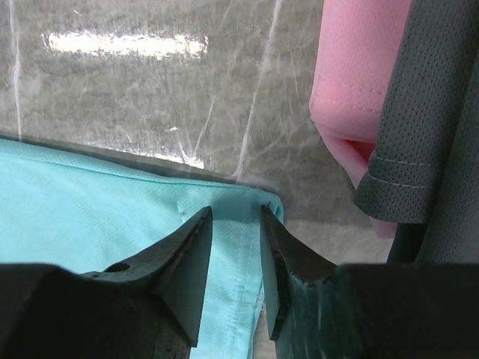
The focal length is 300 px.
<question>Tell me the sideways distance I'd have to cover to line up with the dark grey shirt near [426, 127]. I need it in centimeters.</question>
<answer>Right by 5.5 cm</answer>
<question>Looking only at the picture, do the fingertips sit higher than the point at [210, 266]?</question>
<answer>Yes</answer>
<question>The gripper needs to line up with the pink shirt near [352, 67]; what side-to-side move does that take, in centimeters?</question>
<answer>Right by 4.2 cm</answer>
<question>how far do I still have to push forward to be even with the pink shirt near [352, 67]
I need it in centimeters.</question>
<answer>Around 1.2 cm</answer>
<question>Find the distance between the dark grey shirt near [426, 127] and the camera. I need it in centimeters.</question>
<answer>Around 7.9 cm</answer>
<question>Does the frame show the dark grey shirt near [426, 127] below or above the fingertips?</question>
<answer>Above</answer>
